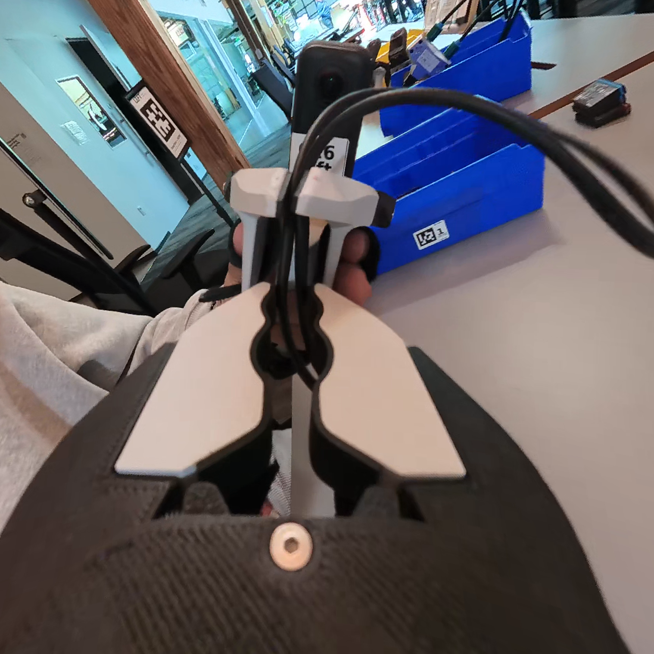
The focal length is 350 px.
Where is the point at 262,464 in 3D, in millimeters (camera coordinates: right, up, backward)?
(-15, -30, -78)

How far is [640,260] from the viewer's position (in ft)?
1.149

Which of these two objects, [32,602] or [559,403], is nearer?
[32,602]

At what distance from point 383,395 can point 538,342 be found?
31.0 cm

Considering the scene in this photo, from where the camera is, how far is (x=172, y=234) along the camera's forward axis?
14.454 ft

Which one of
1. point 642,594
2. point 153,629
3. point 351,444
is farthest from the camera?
point 642,594

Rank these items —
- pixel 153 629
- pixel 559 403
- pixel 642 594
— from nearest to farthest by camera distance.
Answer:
pixel 153 629 → pixel 642 594 → pixel 559 403

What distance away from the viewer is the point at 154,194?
4.362 m

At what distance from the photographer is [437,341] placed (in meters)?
0.388

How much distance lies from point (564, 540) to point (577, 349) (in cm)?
30.9

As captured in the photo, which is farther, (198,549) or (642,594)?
(642,594)

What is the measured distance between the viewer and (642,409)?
27.2 centimetres

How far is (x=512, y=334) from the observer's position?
35.5cm

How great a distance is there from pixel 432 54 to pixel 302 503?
0.861 metres

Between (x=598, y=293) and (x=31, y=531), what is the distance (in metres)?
0.420

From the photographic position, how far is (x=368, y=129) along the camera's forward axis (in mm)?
993

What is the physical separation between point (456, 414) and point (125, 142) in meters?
5.410

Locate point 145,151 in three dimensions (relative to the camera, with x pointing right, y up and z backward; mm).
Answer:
(-2577, 2492, -4519)

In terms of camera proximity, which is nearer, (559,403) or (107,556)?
(107,556)

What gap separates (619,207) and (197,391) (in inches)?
3.93

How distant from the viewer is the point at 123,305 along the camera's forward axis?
1162 millimetres

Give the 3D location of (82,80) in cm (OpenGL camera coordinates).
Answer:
(-294.8, 295.6, -370.8)

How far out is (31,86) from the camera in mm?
2990
